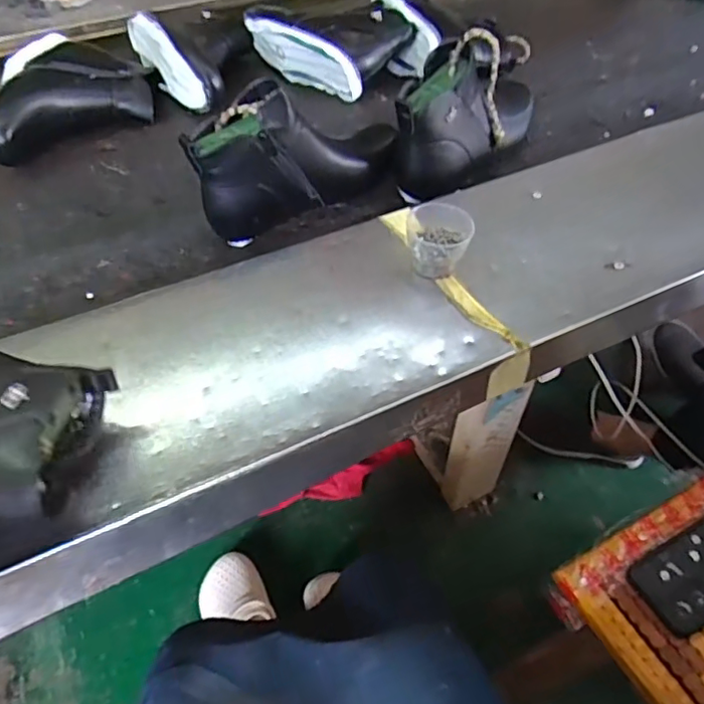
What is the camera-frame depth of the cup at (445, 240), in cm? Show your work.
Edge pixels: (436, 202), (436, 279)
Actual span parallel to the image plane: about 7.8 cm
Apparent span = 279 - 202 = 77 px
Focal length: about 580 px
Depth = focal length * actual span / apparent span = 580 * 7.8 / 77 = 58.8 cm
